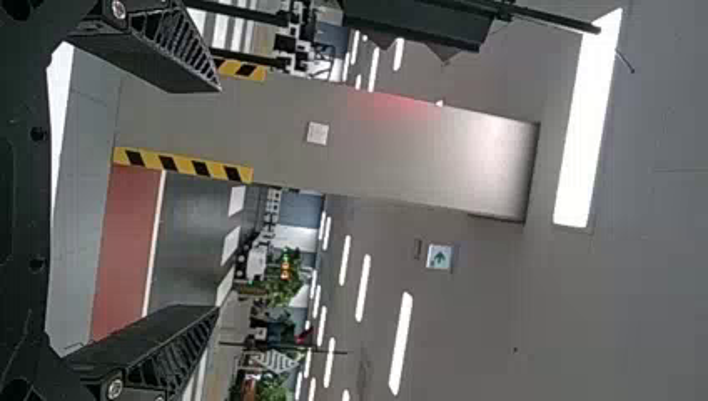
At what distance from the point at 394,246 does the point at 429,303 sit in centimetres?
161.6

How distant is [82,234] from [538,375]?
2.754 metres

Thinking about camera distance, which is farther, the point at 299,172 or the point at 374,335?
the point at 374,335

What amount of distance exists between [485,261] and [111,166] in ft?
9.239

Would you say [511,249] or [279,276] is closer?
[511,249]

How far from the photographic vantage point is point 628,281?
1.721 m

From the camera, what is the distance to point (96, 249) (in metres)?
2.057

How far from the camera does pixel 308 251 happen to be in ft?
35.149

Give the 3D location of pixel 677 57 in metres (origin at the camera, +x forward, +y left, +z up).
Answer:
(1.646, -1.481, 0.650)

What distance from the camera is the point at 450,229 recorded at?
3.724 m

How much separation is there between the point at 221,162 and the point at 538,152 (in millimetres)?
2116

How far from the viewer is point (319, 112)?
89.84 inches

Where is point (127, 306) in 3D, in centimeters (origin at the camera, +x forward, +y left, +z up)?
(278.3, 176.1, -83.6)

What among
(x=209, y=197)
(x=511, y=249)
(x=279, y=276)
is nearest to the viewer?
(x=511, y=249)

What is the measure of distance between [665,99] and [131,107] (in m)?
2.791

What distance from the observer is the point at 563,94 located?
2343 mm

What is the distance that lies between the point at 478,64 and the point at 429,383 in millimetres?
3252

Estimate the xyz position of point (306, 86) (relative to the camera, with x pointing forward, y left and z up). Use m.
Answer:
(2.264, 0.302, 0.710)

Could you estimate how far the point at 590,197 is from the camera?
6.574 ft

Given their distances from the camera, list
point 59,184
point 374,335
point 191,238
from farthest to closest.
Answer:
point 374,335, point 191,238, point 59,184

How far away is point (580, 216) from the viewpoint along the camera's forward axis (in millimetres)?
2059

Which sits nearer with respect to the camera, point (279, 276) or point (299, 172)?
point (299, 172)

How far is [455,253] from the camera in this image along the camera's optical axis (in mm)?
3537
